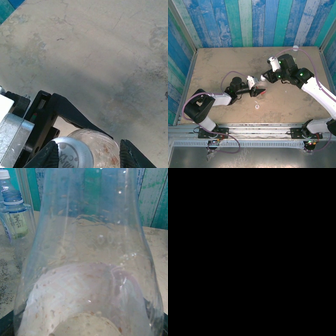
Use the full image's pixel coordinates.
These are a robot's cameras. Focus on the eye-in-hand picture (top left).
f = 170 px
Own-frame vertical gripper shift toward the pale cap near <73, 162>: down
the pale cap near <73, 162> offset from gripper (L/R) (cm; count left as positive): +1
